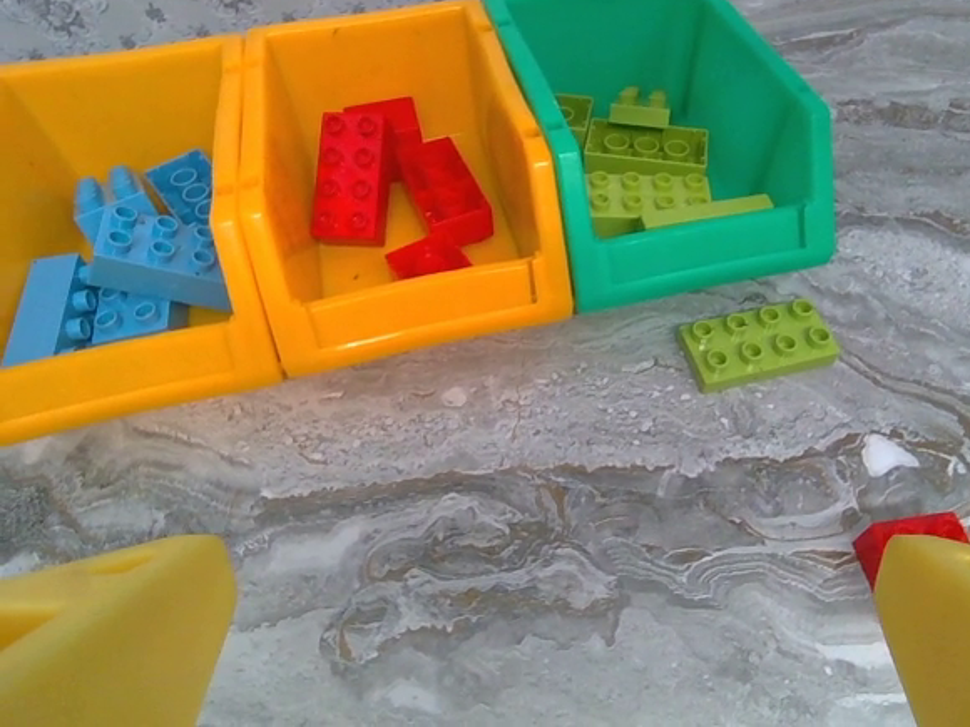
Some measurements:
sensor-to-lime eight-stud brick at (771, 341) distance = 289 mm
approx. length of the lime eight-stud brick at (771, 341) = 64 mm
the long blue lego at (54, 318) range from camera = 272 mm
